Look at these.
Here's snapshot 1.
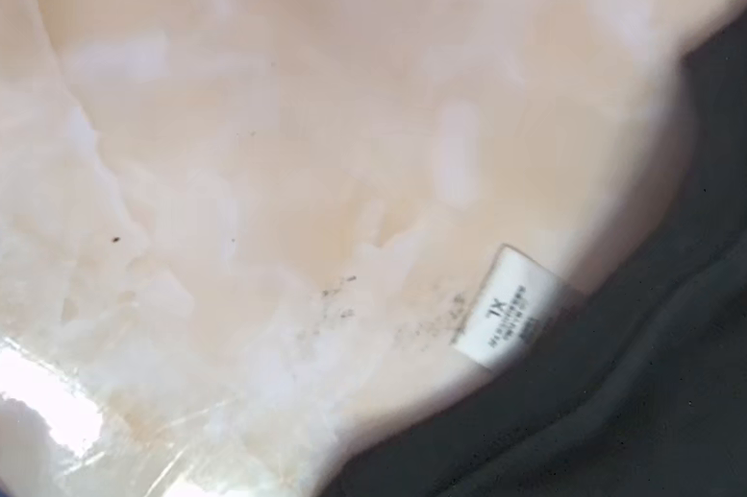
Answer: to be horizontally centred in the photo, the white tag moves left.
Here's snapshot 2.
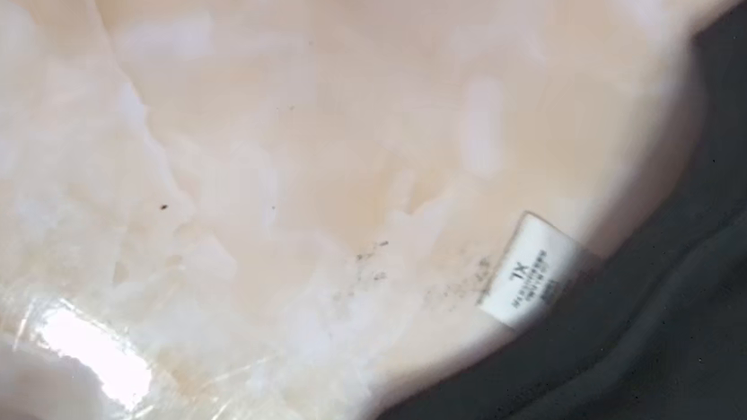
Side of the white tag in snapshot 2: right.
